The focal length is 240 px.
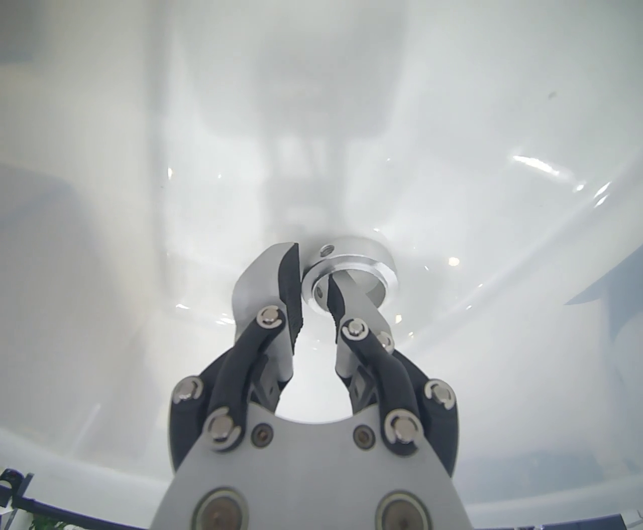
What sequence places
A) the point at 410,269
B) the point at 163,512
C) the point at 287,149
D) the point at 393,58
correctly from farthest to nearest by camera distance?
the point at 410,269 → the point at 287,149 → the point at 393,58 → the point at 163,512

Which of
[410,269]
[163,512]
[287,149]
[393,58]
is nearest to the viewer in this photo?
[163,512]

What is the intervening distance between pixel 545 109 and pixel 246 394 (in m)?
0.136

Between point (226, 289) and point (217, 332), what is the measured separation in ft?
0.175

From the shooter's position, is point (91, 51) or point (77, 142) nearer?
point (91, 51)

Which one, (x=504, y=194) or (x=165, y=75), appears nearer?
(x=165, y=75)

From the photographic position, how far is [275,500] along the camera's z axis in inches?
1.89

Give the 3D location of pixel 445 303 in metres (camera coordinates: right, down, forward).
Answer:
(0.082, 0.022, 0.147)

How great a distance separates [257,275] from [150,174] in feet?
0.213

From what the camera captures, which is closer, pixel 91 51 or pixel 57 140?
pixel 91 51

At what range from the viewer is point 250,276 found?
105 mm

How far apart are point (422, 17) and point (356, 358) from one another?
0.107 m

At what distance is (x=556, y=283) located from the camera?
12.9cm

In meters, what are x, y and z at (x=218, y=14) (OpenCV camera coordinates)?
(-0.029, -0.077, 0.067)

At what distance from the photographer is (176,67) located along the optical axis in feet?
0.250

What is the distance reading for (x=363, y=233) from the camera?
11.5 cm

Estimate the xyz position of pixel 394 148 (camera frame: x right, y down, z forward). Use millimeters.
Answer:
(31, -45, 90)

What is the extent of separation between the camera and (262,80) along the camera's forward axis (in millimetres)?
78

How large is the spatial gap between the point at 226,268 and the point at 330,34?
0.112 m

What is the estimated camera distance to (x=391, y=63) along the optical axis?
7.3cm

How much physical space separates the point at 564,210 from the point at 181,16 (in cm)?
16.5

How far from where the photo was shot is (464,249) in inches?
4.67

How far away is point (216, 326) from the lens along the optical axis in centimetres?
18.0
